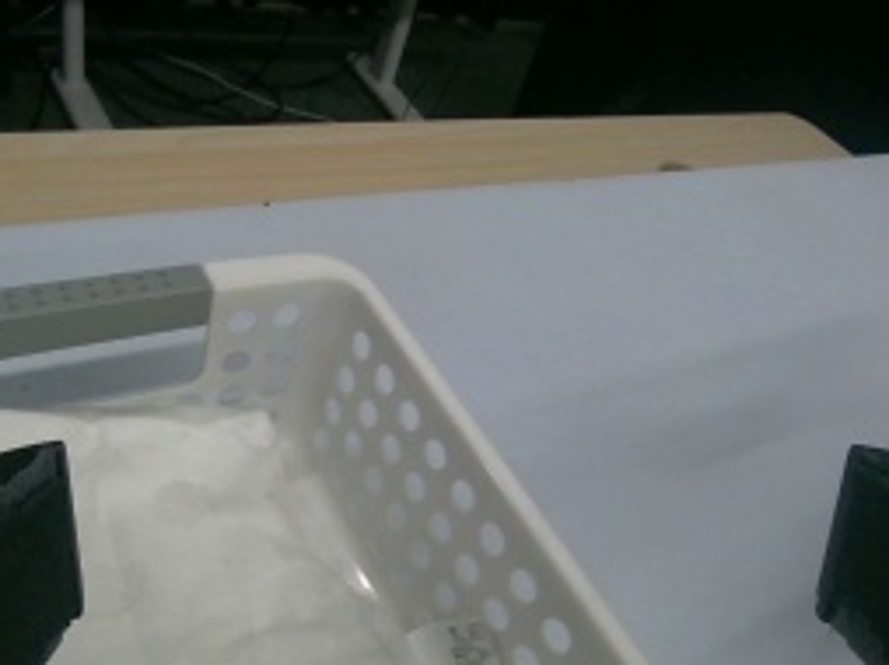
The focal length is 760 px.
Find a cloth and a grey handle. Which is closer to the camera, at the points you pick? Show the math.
Cloth: pixel (218, 593), depth: about 20.9 cm
Grey handle: pixel (40, 316), depth: about 18.5 cm
Compare the depths: 18.5 < 20.9
Closer: grey handle
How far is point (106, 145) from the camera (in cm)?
39.2
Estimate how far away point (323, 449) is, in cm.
25.6
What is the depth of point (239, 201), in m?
0.393
